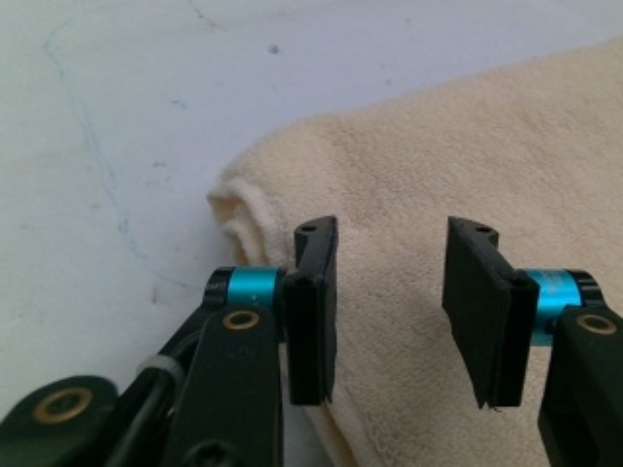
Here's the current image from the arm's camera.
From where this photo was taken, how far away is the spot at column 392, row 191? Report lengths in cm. roughly 12 cm
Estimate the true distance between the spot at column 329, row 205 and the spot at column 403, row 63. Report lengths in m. roughly 0.14 m
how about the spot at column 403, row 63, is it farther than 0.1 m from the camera yes
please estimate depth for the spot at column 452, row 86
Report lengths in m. roughly 0.16 m
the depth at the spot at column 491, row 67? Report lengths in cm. roughly 22 cm
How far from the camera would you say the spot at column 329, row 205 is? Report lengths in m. roughly 0.11 m
